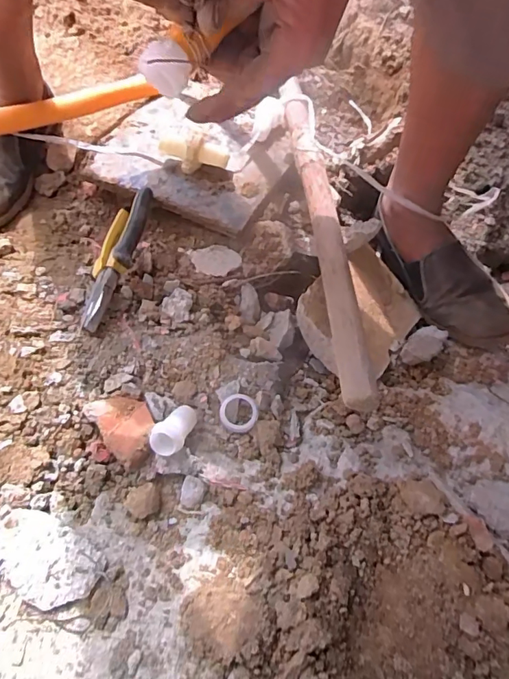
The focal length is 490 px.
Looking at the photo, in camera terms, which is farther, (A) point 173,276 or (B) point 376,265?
(B) point 376,265

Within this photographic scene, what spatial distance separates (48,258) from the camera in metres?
0.583

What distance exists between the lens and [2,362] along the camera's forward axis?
1.517ft

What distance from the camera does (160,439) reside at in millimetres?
428

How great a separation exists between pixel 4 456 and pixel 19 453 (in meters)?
0.012

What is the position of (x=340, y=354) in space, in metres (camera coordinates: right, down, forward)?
(0.076, 0.014, 0.431)

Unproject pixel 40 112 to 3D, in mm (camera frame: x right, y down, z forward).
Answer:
(-273, -289, 619)

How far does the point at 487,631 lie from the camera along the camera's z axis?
36.8 centimetres

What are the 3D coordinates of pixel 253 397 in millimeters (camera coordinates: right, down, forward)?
(-1, 58, 489)

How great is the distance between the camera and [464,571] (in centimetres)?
39.3

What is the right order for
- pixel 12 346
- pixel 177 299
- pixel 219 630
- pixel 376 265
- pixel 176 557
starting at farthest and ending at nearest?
pixel 376 265 > pixel 177 299 > pixel 12 346 > pixel 176 557 > pixel 219 630

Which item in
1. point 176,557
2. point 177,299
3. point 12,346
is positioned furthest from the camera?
point 177,299

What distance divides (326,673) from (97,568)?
17.9 centimetres

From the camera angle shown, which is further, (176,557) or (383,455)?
(383,455)

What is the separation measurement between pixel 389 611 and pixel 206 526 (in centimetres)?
15.7

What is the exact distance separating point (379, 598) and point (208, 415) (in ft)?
0.721

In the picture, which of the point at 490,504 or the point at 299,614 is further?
the point at 490,504

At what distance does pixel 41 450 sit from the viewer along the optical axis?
42.6cm

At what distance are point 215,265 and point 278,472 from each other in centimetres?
25.5

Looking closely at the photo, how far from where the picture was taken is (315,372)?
0.545 m

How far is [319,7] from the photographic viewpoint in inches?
11.03

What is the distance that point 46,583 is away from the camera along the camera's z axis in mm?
357

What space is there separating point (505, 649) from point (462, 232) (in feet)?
1.602
